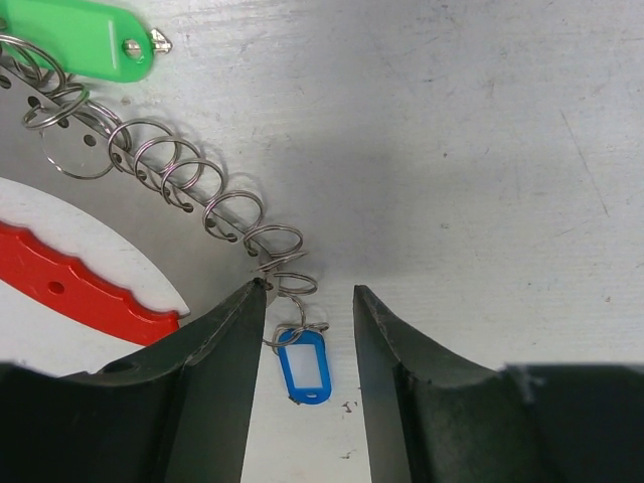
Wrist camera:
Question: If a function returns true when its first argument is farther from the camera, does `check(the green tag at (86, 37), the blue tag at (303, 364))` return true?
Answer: No.

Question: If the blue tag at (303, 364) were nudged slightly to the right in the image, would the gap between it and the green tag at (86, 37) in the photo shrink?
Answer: No.

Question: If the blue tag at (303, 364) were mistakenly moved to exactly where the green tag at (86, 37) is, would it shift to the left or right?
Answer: Left.

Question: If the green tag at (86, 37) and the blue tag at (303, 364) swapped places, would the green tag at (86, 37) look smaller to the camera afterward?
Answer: Yes.

